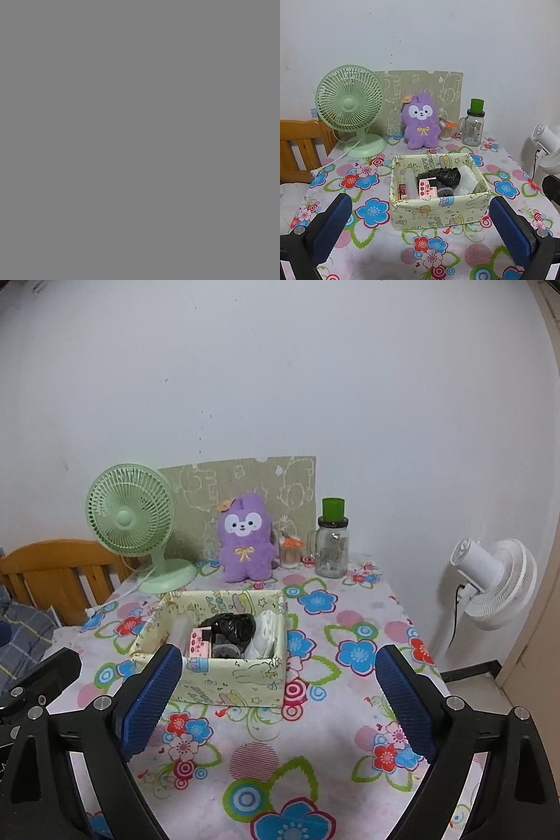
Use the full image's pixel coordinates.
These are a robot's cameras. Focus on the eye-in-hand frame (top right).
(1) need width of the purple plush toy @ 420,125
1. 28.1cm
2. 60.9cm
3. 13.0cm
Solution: 3. 13.0cm
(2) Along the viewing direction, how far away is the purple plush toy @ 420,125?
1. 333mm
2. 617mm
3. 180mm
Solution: 2. 617mm
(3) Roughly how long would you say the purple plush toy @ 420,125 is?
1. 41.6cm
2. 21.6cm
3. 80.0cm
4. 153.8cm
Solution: 2. 21.6cm
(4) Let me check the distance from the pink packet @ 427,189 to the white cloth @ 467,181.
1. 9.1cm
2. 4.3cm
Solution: 1. 9.1cm
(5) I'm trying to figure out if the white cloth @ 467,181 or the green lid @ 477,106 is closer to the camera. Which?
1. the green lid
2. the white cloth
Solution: 2. the white cloth
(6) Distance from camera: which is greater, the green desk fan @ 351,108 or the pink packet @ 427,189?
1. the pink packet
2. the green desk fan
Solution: 2. the green desk fan
